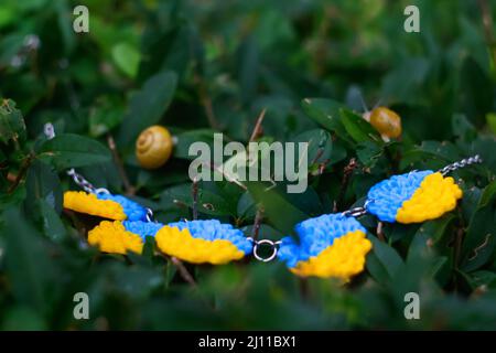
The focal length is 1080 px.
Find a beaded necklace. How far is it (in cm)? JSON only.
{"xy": [297, 253], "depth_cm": 38.2}
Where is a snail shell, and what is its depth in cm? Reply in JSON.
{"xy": [153, 147], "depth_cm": 46.3}
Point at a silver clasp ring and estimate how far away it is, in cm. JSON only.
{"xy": [270, 244], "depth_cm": 39.6}
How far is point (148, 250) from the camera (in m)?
0.383
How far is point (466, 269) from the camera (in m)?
0.392
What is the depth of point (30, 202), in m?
0.396
